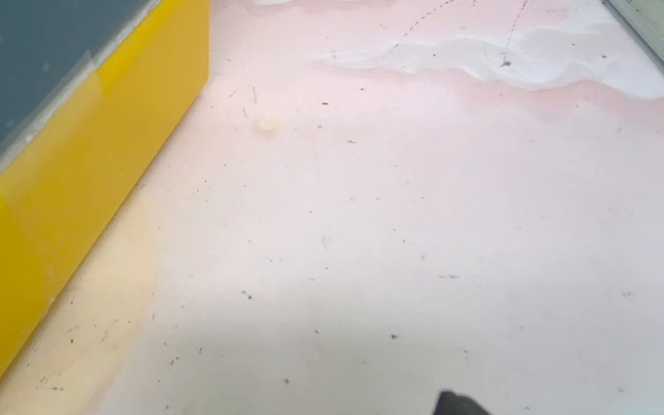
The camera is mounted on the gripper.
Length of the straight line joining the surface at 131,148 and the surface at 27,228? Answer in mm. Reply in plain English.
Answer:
In the real scene, the surface at 131,148 and the surface at 27,228 are separated by 58 millimetres, point to point.
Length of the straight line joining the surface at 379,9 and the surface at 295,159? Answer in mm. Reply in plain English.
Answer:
In the real scene, the surface at 379,9 and the surface at 295,159 are separated by 136 millimetres, point to point.
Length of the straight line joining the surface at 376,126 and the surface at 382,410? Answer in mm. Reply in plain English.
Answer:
In the real scene, the surface at 376,126 and the surface at 382,410 are separated by 130 millimetres, point to point.
